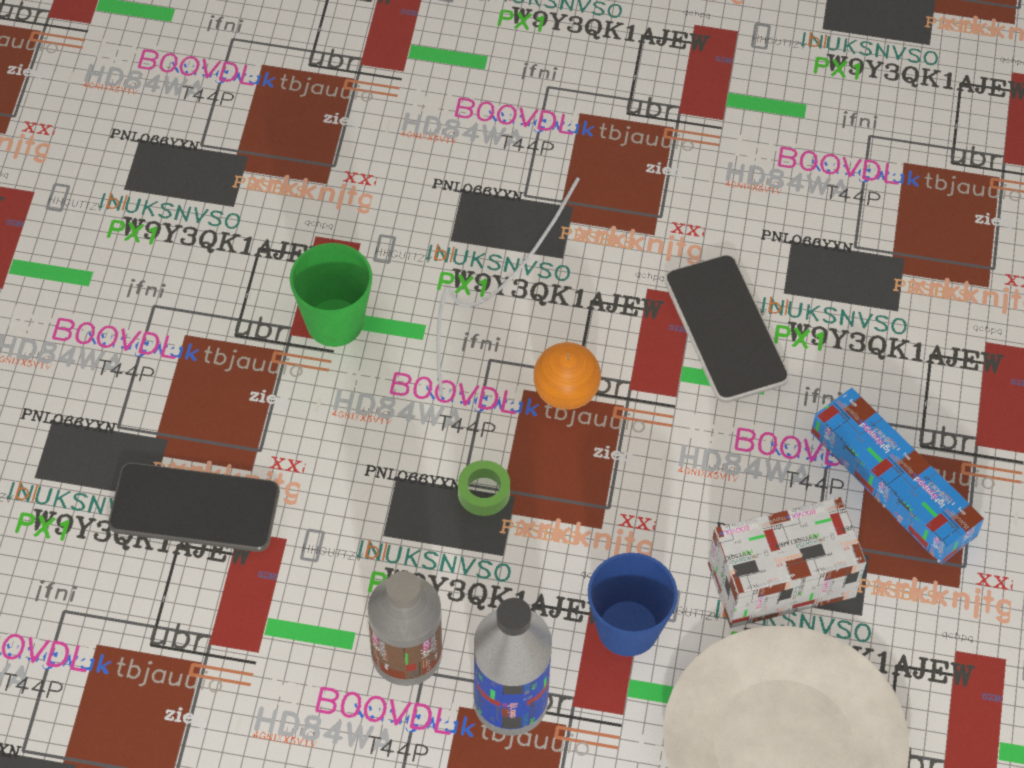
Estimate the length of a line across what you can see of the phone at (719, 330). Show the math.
True size ≈ 7.6 cm
Edges: (692, 343), (760, 313)
Size in pixels = √((760 − 692)² + (343 − 313)²) = 74 px
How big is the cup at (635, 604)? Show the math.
True size ≈ 9.0 cm
Edges: (621, 554), (648, 649)
Size in pixels = √((648 − 621)² + (649 − 554)²) = 99 px
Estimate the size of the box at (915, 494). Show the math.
True size ≈ 18.6 cm
Edges: (827, 406), (965, 544)
Size in pixels = √((965 − 827)² + (544 − 406)²) = 195 px
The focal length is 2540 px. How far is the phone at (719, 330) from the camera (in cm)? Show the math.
Depth = focal length × true size / size in pixels = 2540 × 7.6 / 74 = 260.9 cm
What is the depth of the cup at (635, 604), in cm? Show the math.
Depth = focal length × true size / size in pixels = 2540 × 9.0 / 99 = 230.9 cm
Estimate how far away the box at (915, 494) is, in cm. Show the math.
Depth = focal length × true size / size in pixels = 2540 × 18.6 / 195 = 242.3 cm
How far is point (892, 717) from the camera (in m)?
2.297
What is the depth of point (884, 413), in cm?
247.6
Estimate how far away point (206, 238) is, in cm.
256.7
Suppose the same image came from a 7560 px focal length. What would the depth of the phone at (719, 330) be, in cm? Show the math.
Depth = focal length × true size / size in pixels = 7560 × 7.6 / 74 = 776.4 cm
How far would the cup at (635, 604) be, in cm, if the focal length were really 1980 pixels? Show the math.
Depth = focal length × true size / size in pixels = 1980 × 9.0 / 99 = 180.0 cm
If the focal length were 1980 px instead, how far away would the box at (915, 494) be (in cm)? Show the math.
Depth = focal length × true size / size in pixels = 1980 × 18.6 / 195 = 188.9 cm
